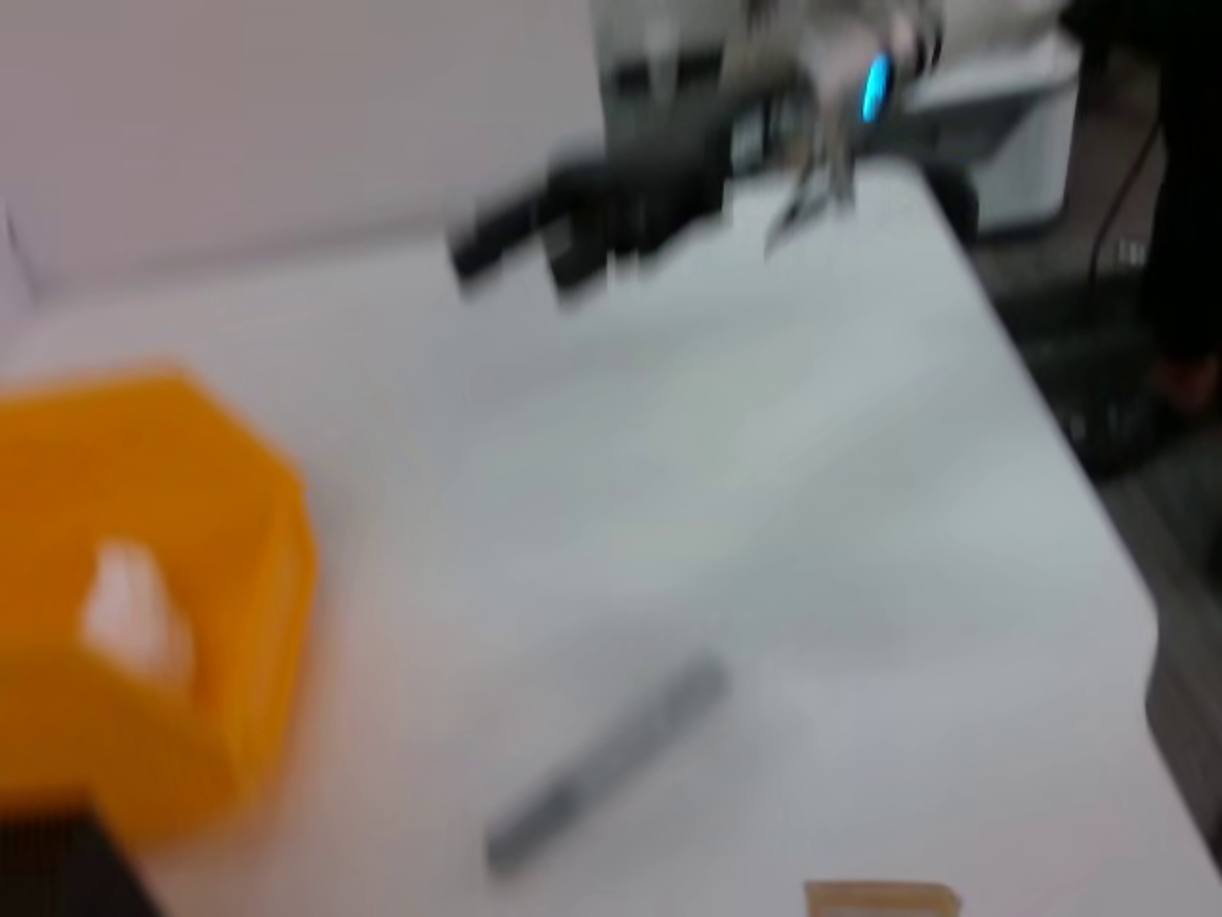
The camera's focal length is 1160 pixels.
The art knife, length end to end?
about 4.6 in
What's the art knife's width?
about 0.8 in
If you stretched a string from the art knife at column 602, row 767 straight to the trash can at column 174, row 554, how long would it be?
about 8.4 in
